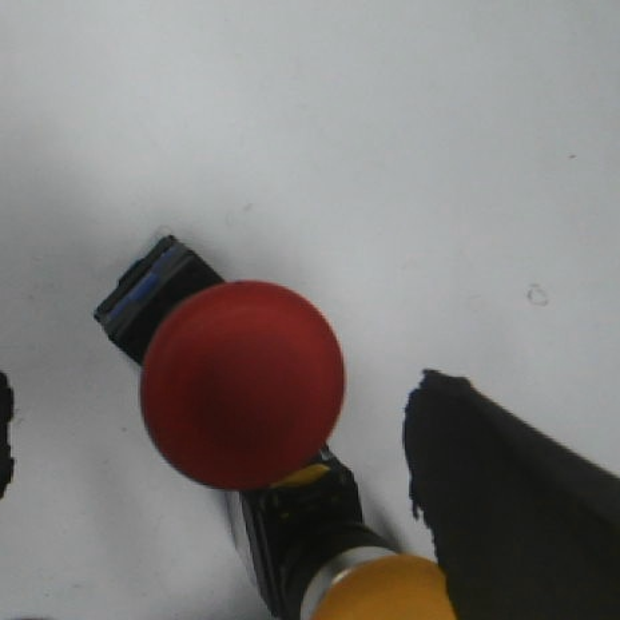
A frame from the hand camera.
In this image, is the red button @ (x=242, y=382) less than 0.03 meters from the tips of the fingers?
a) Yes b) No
a
